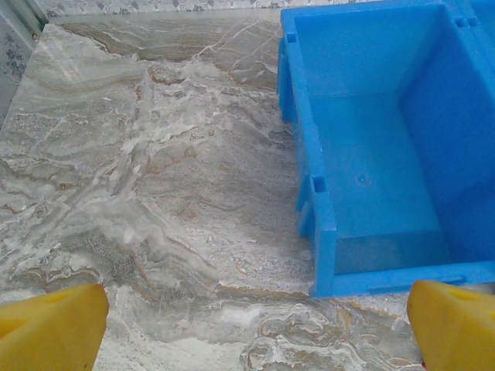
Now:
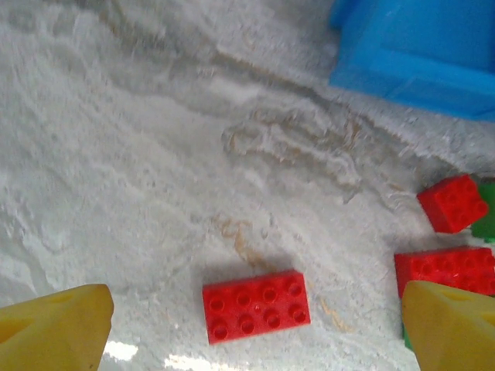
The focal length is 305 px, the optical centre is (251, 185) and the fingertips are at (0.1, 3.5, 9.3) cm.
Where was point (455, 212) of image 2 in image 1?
out of view
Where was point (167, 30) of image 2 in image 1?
[180, 281]
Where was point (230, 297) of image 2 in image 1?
out of view
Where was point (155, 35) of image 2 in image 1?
[173, 287]
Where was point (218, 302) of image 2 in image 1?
out of view
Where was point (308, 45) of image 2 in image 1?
[287, 256]
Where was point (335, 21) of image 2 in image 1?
[302, 231]
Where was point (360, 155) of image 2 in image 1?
[358, 340]
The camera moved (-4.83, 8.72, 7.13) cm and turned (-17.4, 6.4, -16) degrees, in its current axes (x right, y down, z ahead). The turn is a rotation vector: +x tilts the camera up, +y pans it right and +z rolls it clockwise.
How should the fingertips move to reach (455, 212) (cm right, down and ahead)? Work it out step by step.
Match in image 1: out of view, so can't triangulate
Estimated depth ≈ 20.9 cm
Right of the camera ≈ 14.2 cm
Down from the camera ≈ 1.9 cm
Offset = (right, down, depth) − fingertips = (14.2, 1.9, 20.9) − (0.1, 3.5, 9.3) = (14.1, -1.6, 11.6) cm
Would the fingertips close on that exact spot? no
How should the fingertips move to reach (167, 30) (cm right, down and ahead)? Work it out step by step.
Match in image 1: (180, 281)
Lens distortion: small
Corrected for the turn = (180, 281) rotated by (17.4, -6.4, 16) degrees = (135, 160)
Disparity in y = 160 − 30 = 130 px
Pixels from centre = 160 − 185 = -25 px
Depth = (focal length × move down − pixels from centre × move ahead) ÷ disparity = (305 × 8.72 − (-25) × 7.13) ÷ 130 = (2659.6 − (-178.25)) ÷ 130 = 2837.85 ÷ 130 = 21.8 cm
Right of the camera ≈ -6.1 cm
Down from the camera ≈ -11.3 cm
Offset = (right, down, depth) − fingertips = (-6.1, -11.3, 21.8) − (0.1, 3.5, 9.3) = (-6.2, -14.8, 12.5) cm
Would the fingertips close on that exact spot? no
